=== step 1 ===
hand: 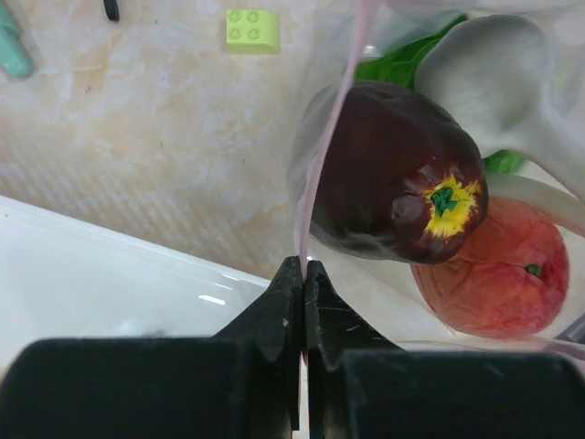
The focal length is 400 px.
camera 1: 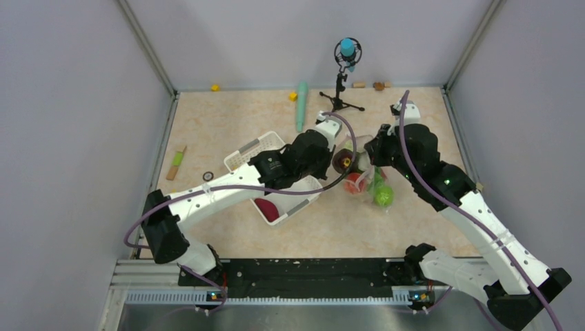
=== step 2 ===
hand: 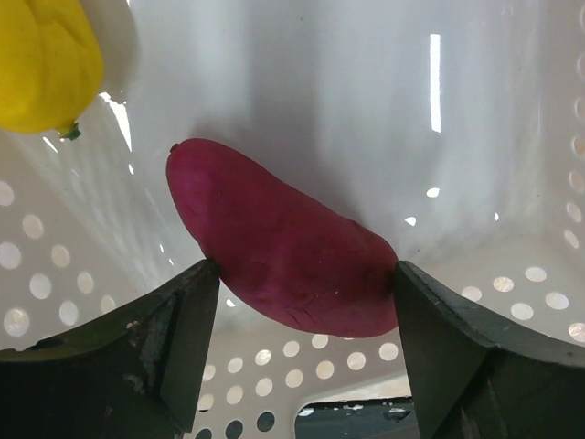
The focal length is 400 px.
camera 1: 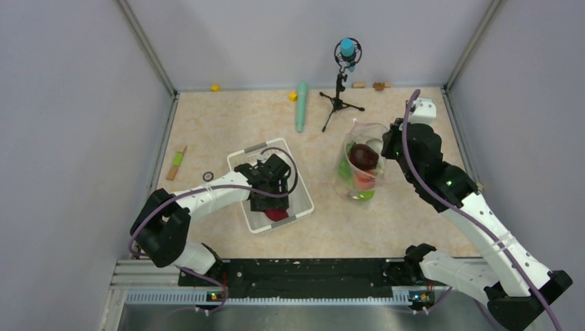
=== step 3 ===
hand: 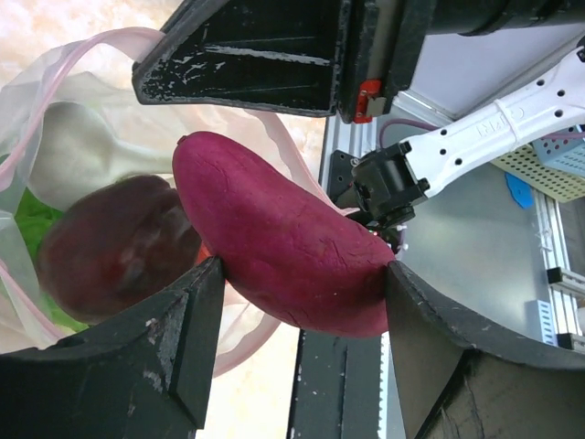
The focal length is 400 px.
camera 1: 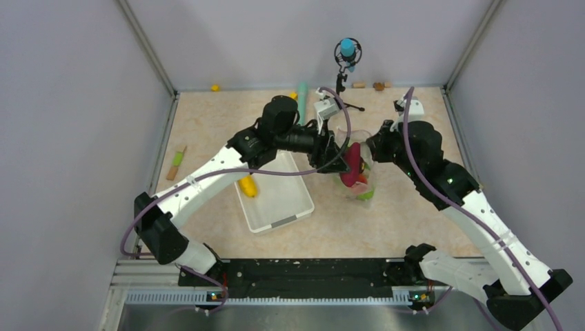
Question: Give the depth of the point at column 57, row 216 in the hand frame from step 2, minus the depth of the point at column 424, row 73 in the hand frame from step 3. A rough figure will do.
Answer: -0.56 metres

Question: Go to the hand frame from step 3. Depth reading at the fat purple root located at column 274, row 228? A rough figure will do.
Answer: 0.13 metres

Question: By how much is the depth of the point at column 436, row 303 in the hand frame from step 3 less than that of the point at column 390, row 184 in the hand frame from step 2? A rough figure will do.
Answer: 0.07 metres

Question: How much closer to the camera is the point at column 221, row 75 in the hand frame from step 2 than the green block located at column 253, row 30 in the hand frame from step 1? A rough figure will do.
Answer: 0.21 metres

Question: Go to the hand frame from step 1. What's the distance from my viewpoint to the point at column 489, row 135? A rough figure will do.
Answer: 0.17 metres

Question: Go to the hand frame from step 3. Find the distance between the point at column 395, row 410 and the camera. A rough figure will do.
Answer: 0.50 metres

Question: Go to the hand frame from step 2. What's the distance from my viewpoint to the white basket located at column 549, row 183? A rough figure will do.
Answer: 0.16 metres

